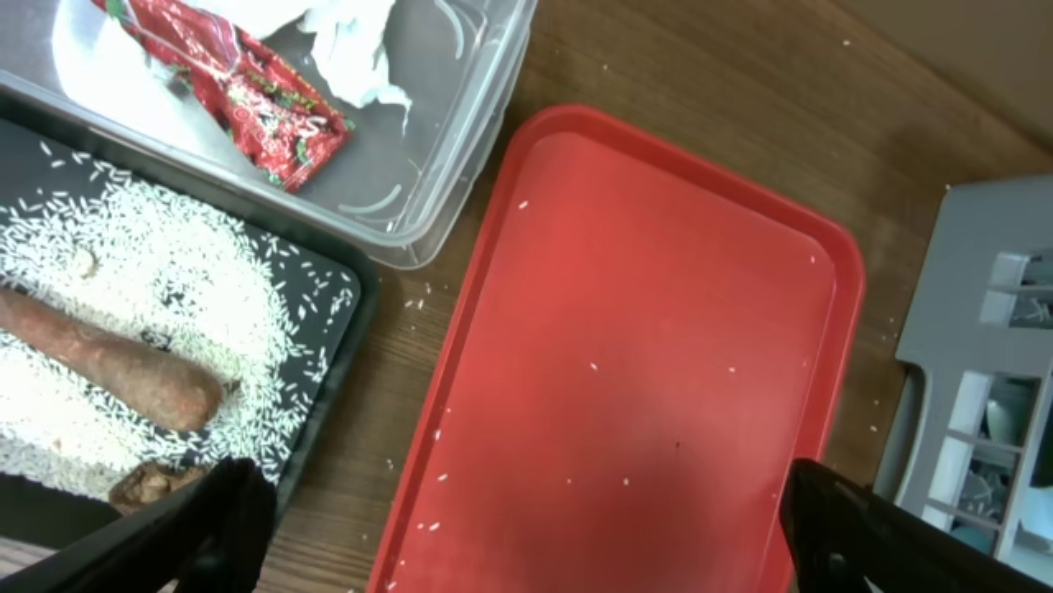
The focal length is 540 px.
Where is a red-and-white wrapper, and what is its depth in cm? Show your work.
Position in the image: (247, 83)
Edge pixels: (195, 96), (250, 39)
Size in pixels = sqrt((250 - 195)^2 + (96 - 39)^2) = 79 px
Physical size ≈ 4.2 cm
Depth = focal length * physical size / size in pixels = 540 * 4.2 / 79 = 28.7 cm
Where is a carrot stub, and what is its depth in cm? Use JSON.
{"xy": [115, 356], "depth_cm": 26.0}
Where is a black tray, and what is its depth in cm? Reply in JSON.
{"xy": [313, 363], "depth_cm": 31.0}
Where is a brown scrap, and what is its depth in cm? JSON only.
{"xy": [157, 483], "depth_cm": 28.1}
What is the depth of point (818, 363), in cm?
41.4
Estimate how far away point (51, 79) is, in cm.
27.2
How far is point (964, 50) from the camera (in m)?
0.423
